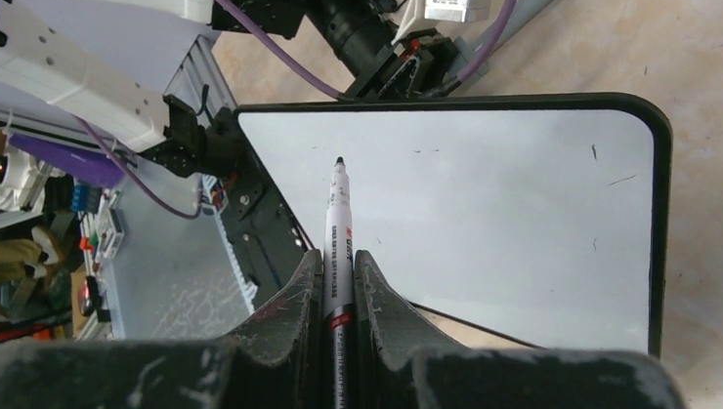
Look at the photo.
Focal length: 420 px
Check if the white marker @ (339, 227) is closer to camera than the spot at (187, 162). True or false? true
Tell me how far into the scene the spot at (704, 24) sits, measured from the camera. approximately 30.2 cm
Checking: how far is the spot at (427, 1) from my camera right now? approximately 32.4 cm
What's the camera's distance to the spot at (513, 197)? approximately 22.3 cm
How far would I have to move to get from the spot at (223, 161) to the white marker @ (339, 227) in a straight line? approximately 50.3 cm
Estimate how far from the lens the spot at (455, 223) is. approximately 26.8 cm
